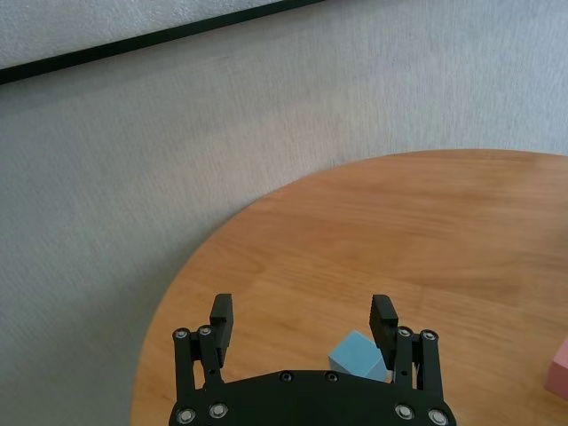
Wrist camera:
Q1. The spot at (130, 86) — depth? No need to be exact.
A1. 16 in

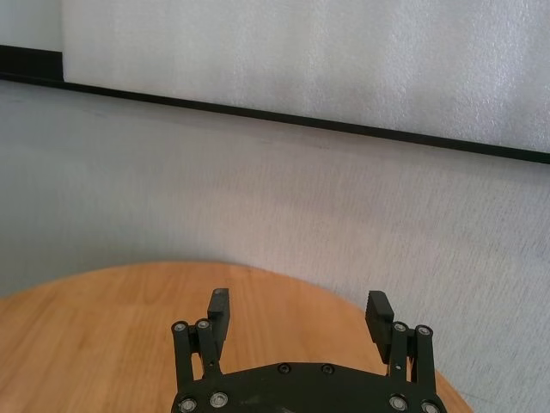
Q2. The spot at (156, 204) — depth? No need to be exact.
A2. 23 in

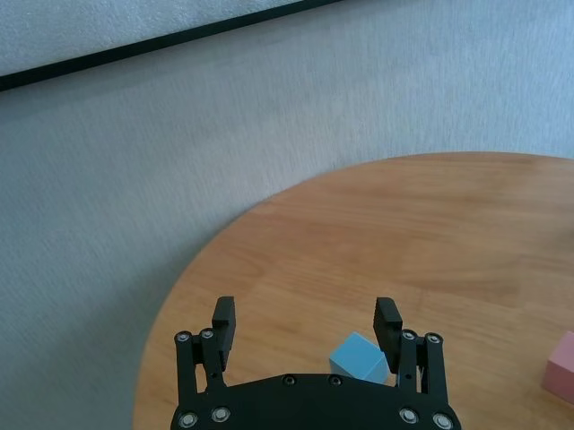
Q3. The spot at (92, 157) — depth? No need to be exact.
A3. 16 in

